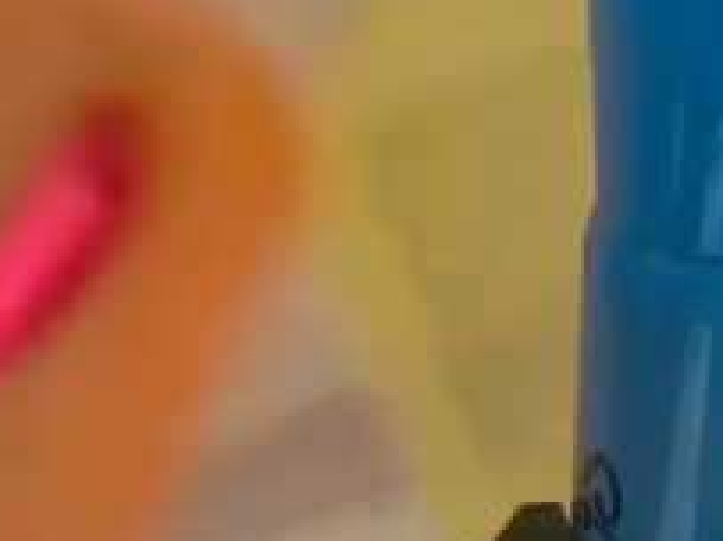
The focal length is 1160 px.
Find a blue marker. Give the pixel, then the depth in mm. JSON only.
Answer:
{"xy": [717, 169], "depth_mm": 72}

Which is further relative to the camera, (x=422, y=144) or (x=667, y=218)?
(x=422, y=144)

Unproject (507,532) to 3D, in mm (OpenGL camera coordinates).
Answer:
(12, -22, -95)

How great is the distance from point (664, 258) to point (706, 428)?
14 millimetres

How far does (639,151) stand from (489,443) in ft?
0.565

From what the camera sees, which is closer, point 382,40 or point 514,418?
point 382,40

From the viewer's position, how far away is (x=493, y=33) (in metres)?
0.202

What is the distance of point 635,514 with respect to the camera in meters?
0.086

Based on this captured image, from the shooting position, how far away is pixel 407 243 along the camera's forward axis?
0.218 metres

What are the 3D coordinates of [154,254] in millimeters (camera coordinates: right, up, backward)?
(-35, 2, -211)

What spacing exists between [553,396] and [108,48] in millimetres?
110

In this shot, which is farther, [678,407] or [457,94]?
[457,94]

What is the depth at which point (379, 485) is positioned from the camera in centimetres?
24.1

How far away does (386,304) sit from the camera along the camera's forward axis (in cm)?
22.2

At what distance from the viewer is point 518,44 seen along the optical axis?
0.668 ft

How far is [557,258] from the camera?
0.733 ft

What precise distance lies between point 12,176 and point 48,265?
17 mm

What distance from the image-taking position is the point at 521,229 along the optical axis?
22.0 cm
